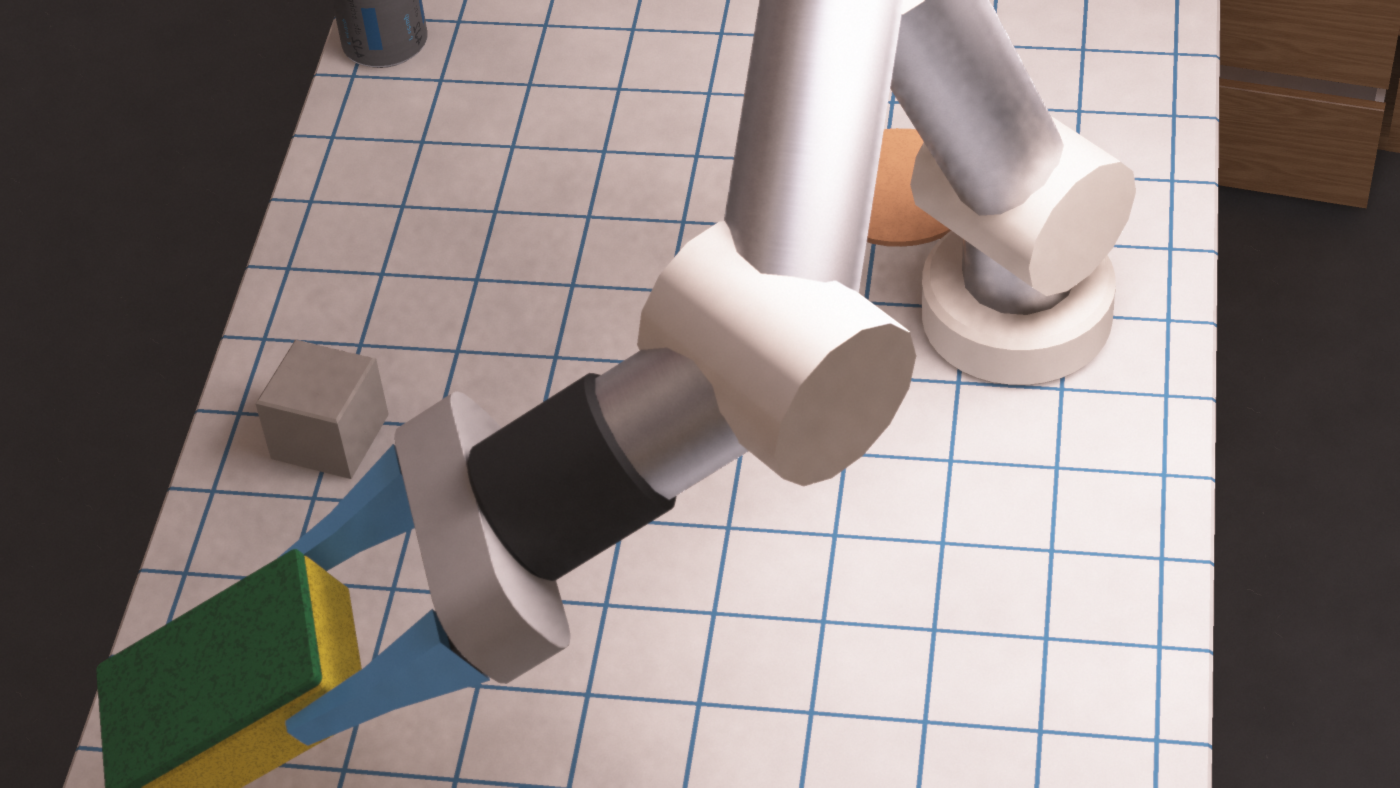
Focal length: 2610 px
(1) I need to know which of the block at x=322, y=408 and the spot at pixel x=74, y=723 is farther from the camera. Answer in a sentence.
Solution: Of the block at x=322, y=408 and the spot at pixel x=74, y=723, the one farther from the camera is the spot at pixel x=74, y=723.
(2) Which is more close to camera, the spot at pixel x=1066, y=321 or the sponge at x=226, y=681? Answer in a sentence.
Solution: Of the two, the spot at pixel x=1066, y=321 and the sponge at x=226, y=681, the one nearest the camera is the sponge at x=226, y=681.
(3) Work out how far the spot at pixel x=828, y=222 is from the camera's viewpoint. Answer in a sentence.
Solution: The camera sees the spot at pixel x=828, y=222 at a depth of 1.05 m.
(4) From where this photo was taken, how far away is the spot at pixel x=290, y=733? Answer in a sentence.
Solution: The range from the camera to the spot at pixel x=290, y=733 is 1.10 m.
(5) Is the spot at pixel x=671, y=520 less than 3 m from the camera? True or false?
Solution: True.
